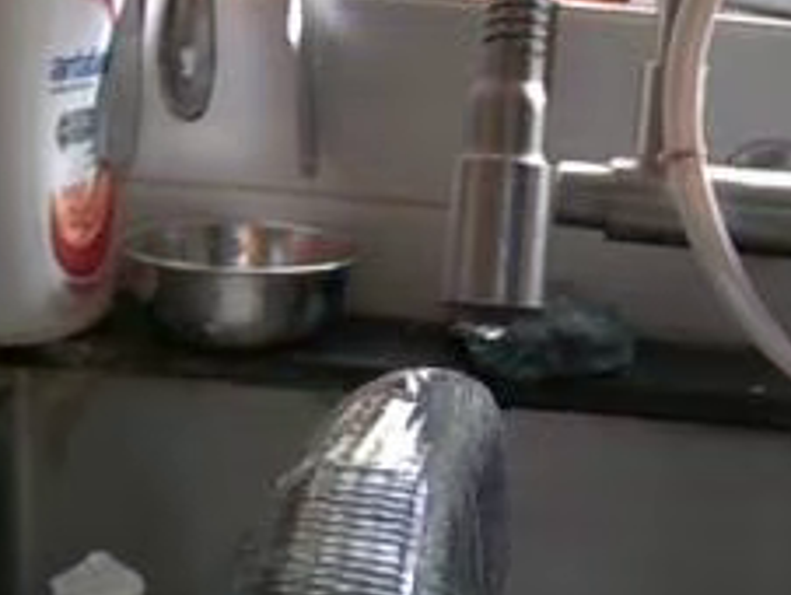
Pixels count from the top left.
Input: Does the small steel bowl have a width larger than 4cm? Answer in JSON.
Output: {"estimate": true}
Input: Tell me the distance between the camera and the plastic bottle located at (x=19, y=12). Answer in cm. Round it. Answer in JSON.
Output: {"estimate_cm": 46}
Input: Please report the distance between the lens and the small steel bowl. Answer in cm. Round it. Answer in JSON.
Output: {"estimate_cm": 49}
